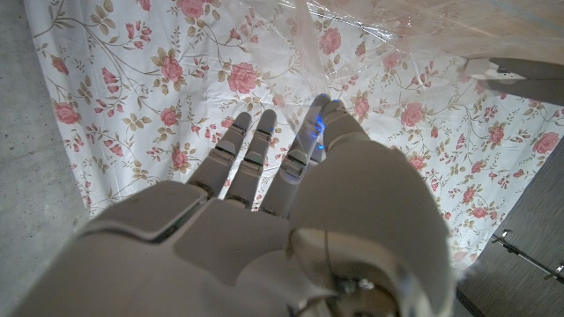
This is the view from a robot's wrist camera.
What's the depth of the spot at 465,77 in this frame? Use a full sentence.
The depth of the spot at 465,77 is 688 millimetres.
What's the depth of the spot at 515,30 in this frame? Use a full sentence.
The depth of the spot at 515,30 is 412 millimetres.
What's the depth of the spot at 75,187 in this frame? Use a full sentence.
The depth of the spot at 75,187 is 725 millimetres.
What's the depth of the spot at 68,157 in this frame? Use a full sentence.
The depth of the spot at 68,157 is 611 millimetres.
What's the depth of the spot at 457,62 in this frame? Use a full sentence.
The depth of the spot at 457,62 is 666 millimetres.
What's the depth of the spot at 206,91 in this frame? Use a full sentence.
The depth of the spot at 206,91 is 577 millimetres.
